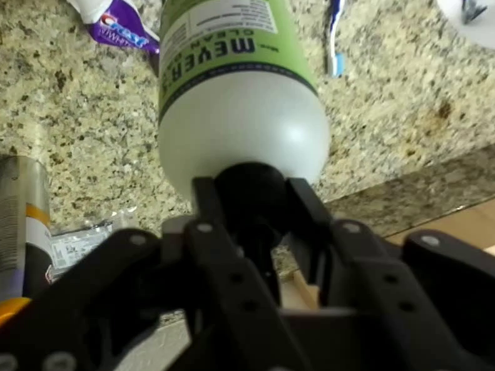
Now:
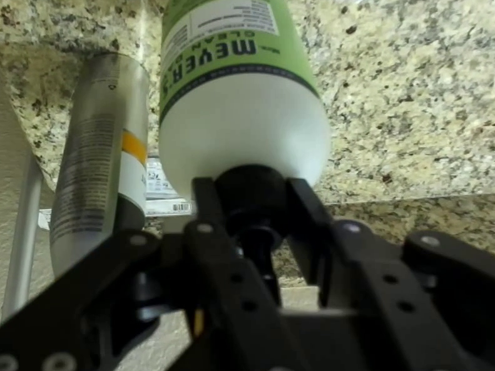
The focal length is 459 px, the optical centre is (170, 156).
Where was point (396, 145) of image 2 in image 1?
hidden
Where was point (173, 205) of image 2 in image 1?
hidden
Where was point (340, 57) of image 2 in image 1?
hidden
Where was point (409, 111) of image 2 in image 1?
hidden
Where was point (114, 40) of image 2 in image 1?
[11, 147]
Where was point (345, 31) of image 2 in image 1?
hidden
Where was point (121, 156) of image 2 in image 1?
[25, 221]
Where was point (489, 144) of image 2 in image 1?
hidden
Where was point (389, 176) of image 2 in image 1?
hidden
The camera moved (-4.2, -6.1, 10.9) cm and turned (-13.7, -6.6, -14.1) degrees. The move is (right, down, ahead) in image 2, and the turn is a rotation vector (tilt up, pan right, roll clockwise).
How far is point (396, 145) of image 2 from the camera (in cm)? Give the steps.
In image 1: hidden, so can't triangulate
Estimated depth ~ 38.3 cm
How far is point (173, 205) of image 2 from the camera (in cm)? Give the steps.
In image 1: hidden, so can't triangulate
Estimated depth ~ 43.4 cm
